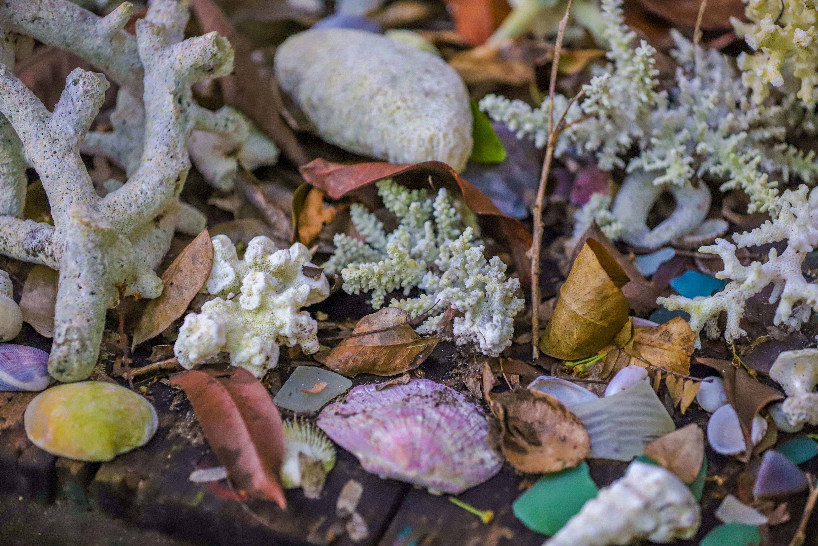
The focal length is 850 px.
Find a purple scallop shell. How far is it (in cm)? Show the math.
Position in the image: (415, 435)
Edges: (321, 412), (501, 459)
Size in pixels = sqrt((501 - 321)^2 + (459 - 412)^2) = 186 px
Actual size ≈ 5.7 cm
Distance from the camera = focal length * actual size / size in pixels = 850 * 5.7 / 186 = 26.0 cm
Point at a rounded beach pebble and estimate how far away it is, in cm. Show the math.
Position in the image: (378, 96)
Edges: (276, 51), (471, 140)
Size in pixels = sqrt((471 - 276)^2 + (140 - 51)^2) = 214 px
Actual size ≈ 9.0 cm
Distance from the camera = focal length * actual size / size in pixels = 850 * 9.0 / 214 = 35.7 cm
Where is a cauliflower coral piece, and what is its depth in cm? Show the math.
Position in the image: (254, 307)
Edges: (182, 364), (311, 256)
Size in pixels = sqrt((311 - 182)^2 + (364 - 256)^2) = 168 px
Actual size ≈ 5.6 cm
Distance from the camera = focal length * actual size / size in pixels = 850 * 5.6 / 168 = 28.3 cm
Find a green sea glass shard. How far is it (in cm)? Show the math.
Position in the image: (555, 499)
Edges: (520, 521), (590, 476)
Size in pixels = sqrt((590 - 520)^2 + (521 - 476)^2) = 83 px
Actual size ≈ 2.4 cm
Distance from the camera = focal length * actual size / size in pixels = 850 * 2.4 / 83 = 24.6 cm
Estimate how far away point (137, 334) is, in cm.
29.6
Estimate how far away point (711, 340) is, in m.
0.302
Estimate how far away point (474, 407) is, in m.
0.277
